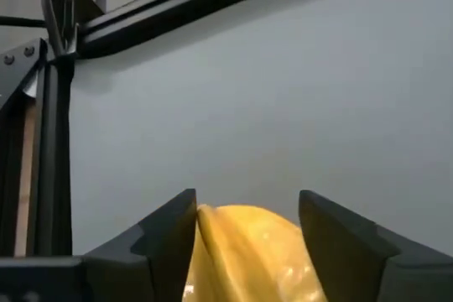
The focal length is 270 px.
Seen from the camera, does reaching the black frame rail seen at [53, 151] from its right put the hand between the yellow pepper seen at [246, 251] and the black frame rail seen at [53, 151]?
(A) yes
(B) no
(A)

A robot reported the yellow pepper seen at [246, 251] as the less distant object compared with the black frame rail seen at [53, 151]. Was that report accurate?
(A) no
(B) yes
(B)

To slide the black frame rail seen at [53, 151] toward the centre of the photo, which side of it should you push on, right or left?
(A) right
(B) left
(B)

